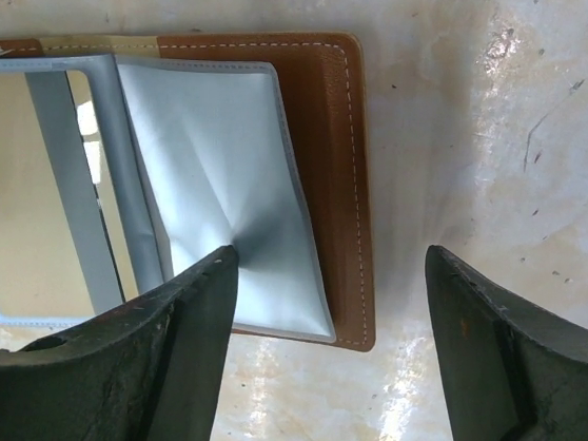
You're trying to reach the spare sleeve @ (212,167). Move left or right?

left

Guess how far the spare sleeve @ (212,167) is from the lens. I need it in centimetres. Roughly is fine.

about 14 centimeters

